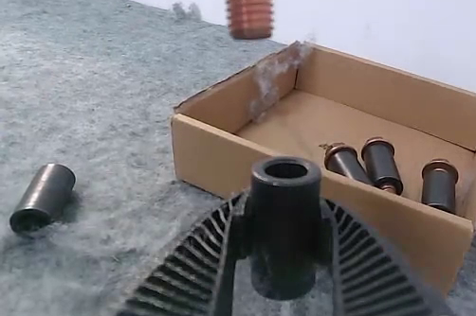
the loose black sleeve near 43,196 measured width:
2.2 centimeters
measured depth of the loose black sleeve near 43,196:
21.9 centimeters
